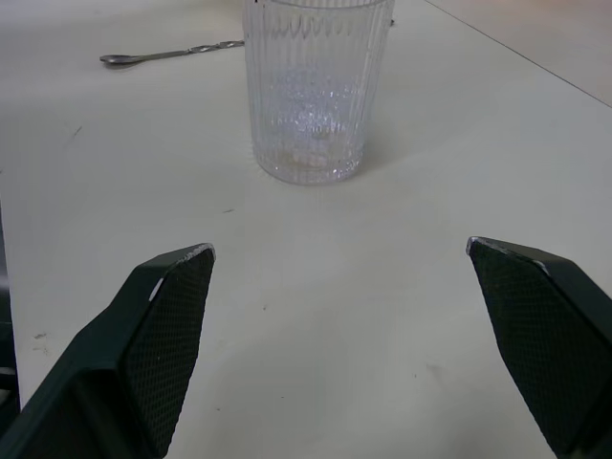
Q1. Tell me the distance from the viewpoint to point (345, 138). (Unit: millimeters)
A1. Approximately 194 mm.

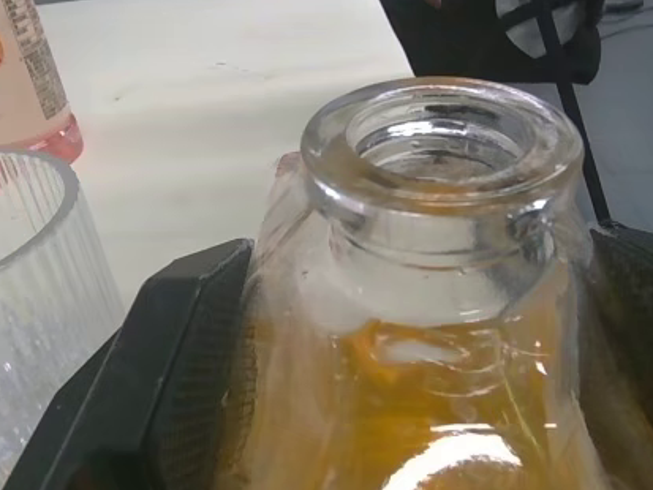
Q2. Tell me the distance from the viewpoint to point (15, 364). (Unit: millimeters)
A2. Approximately 144 mm.

